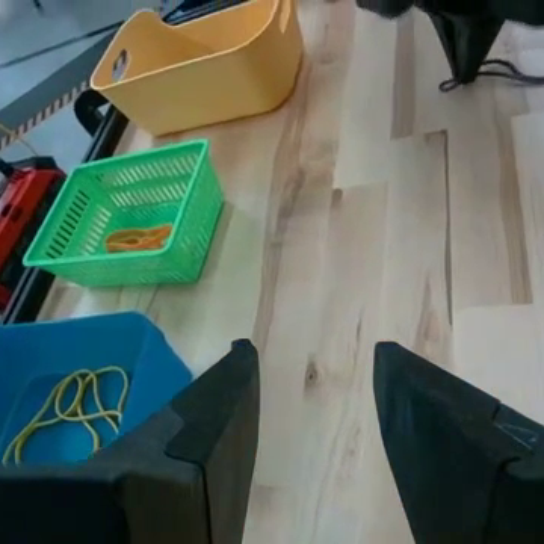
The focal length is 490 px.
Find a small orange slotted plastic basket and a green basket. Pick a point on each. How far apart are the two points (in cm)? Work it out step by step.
Small orange slotted plastic basket: pixel (203, 73), depth ≈ 43.1 cm
Green basket: pixel (142, 189), depth ≈ 44.9 cm
Gap across the image ≈ 11.5 cm
Depth gap = 44.9 − 43.1 = 1.8 cm
Total distance = √(gap across the image² + depth gap²) = √(11.5² + 1.8²) = 11.6 cm
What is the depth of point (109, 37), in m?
3.075
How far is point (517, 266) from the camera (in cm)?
28.8
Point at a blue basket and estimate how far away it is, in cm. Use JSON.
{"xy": [8, 361], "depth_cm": 38.1}
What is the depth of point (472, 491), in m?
0.063
